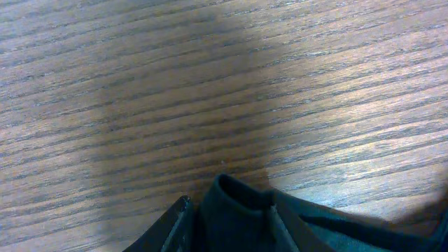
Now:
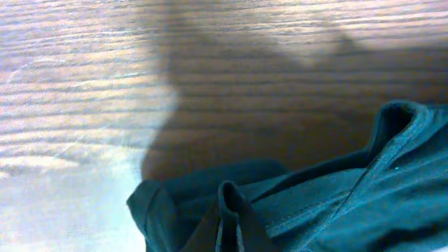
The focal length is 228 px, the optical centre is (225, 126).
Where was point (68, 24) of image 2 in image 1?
out of view
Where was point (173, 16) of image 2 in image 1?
[136, 160]
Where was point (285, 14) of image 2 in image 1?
[353, 121]
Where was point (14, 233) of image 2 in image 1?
out of view
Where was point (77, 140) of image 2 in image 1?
out of view
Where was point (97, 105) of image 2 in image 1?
out of view
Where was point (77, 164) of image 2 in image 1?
out of view
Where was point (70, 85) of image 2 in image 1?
out of view
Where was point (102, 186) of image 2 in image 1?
out of view
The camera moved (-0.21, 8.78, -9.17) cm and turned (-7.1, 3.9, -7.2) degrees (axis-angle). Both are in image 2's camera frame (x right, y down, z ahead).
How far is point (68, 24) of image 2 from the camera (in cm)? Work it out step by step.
Same point in image 1: out of view, so can't triangulate
Depth by eye ~ 18.2 cm
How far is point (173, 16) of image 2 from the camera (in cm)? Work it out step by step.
Same point in image 1: (136, 160)
Lens distortion: small
Corrected for the turn = (136, 160) rotated by (7.1, -3.9, 7.2) degrees = (117, 120)
Shift in y = 120 - 16 = 104 px
Pixels from centre = 120 - 126 = -6 px
Depth = (focal length * move down - pixels from centre * move ahead) / shift = (228 * 8.78 - (-6) * (-9.17)) / 104 = (2001.84 - 55.02) / 104 = 1946.82 / 104 = 18.7 cm
